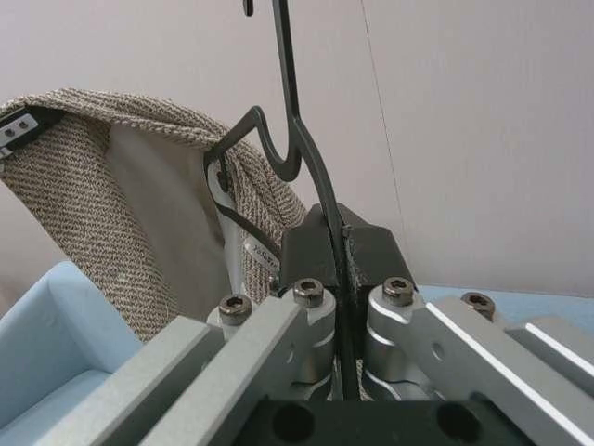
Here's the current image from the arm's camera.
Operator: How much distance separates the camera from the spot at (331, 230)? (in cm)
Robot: 15.8 cm.
